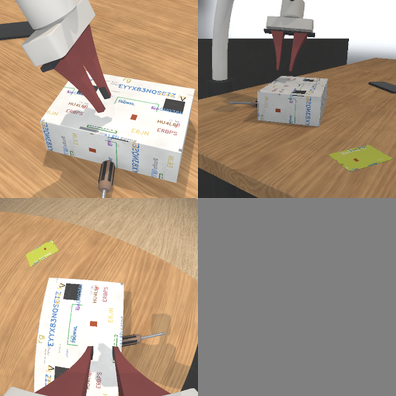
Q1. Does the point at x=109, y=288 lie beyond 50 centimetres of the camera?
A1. no

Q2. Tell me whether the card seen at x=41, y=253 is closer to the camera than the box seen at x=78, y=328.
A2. no

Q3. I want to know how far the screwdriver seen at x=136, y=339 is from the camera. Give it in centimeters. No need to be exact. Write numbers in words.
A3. twenty-three centimetres

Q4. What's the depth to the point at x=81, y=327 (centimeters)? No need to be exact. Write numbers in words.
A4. nineteen centimetres

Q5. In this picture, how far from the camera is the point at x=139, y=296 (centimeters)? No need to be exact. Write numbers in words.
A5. twenty-eight centimetres

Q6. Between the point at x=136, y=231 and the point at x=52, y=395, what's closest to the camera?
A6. the point at x=52, y=395

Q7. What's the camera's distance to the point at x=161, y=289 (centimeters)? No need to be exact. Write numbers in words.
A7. twenty-nine centimetres

